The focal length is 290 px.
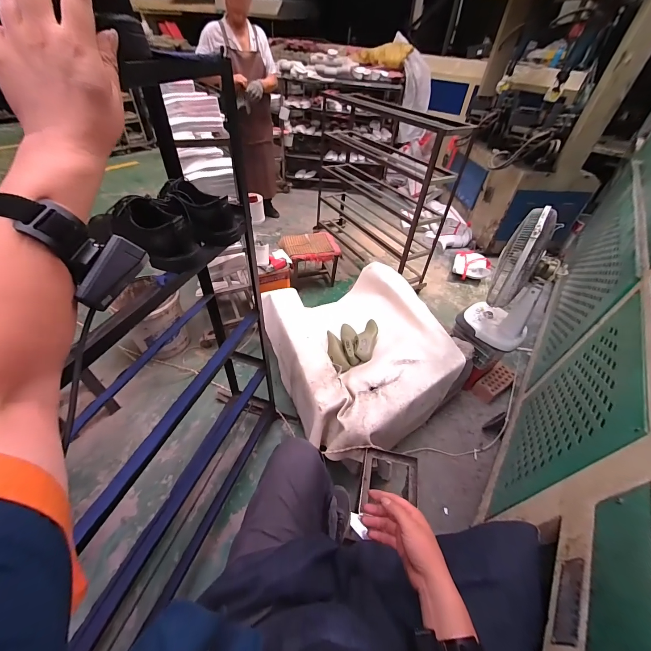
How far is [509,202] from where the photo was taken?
220.9 cm

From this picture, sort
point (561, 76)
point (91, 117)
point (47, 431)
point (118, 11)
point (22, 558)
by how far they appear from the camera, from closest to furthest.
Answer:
point (22, 558) < point (47, 431) < point (91, 117) < point (118, 11) < point (561, 76)

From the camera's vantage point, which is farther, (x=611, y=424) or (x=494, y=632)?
(x=611, y=424)

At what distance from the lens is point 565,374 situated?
1048mm

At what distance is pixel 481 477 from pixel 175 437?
53.89 inches

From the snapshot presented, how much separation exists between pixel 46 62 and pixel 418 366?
4.151 ft

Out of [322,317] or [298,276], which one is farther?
[298,276]

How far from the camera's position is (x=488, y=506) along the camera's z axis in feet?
3.43

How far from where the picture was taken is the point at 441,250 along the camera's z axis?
8.418 feet

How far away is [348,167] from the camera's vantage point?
228.0cm

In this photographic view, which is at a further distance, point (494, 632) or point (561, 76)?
point (561, 76)

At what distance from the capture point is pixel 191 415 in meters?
1.39

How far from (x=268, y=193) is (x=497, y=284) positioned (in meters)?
2.09

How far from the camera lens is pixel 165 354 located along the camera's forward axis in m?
1.60

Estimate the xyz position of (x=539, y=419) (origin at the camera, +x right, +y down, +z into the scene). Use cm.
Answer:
(75.9, 33.5, 104.3)

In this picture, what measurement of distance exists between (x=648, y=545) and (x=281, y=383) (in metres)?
1.31

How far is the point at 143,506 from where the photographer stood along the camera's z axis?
112.4 centimetres

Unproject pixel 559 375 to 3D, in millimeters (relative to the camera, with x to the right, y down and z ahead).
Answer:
(873, 186, 1096)

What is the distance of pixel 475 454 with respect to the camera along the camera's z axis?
1.39 meters

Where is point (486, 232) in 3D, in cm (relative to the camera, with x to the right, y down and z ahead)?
(135.3, -78.1, 248.1)

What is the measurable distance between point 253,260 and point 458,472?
1.26 metres

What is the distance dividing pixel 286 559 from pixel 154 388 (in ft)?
4.39

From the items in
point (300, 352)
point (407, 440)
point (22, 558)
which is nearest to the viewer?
point (22, 558)
